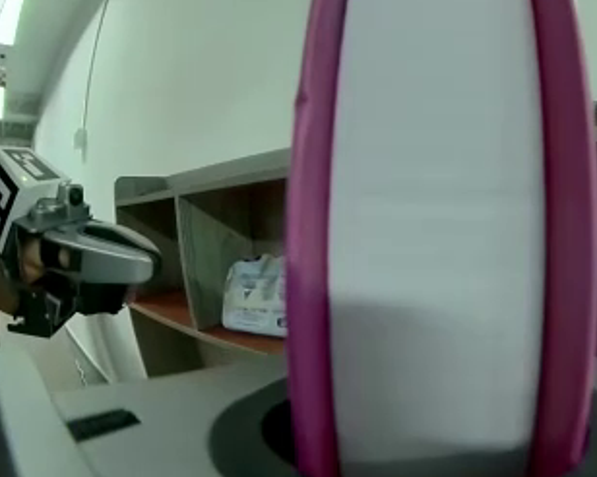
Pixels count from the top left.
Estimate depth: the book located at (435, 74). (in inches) 2.0 in
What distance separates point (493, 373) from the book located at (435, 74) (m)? 0.067 m
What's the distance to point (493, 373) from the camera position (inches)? 2.0 in
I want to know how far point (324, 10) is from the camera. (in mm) 59 mm
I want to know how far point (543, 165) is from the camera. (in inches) 1.7 in
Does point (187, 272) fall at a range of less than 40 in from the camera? yes
